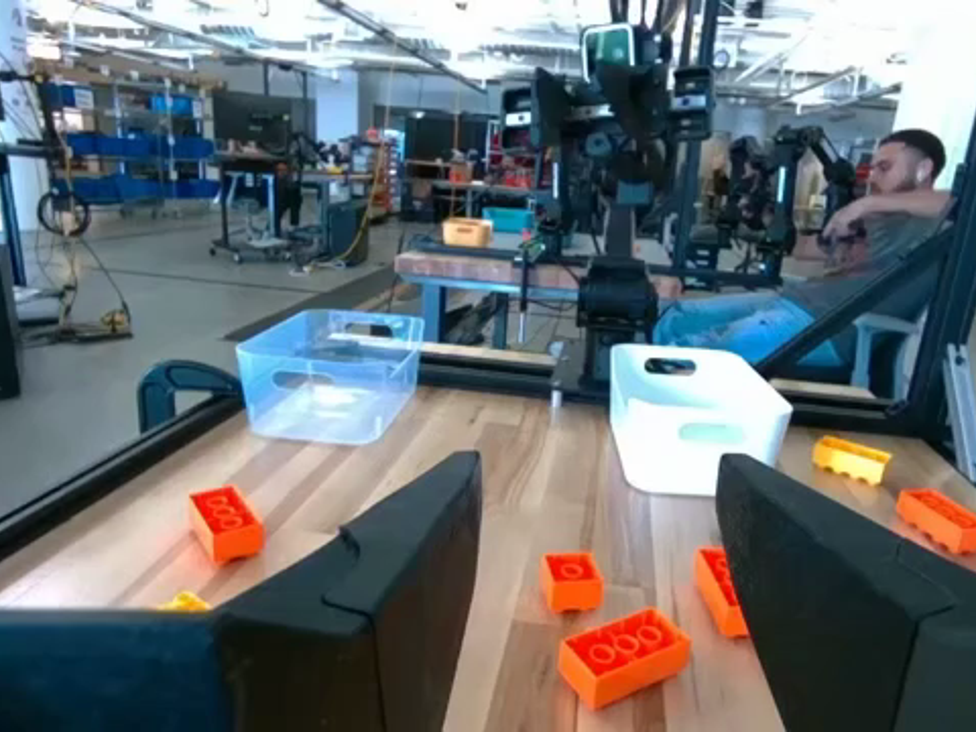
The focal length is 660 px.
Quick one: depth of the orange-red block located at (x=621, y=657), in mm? 347 mm
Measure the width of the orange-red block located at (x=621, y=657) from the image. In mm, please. 37 mm
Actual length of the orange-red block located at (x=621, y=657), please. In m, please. 0.069 m
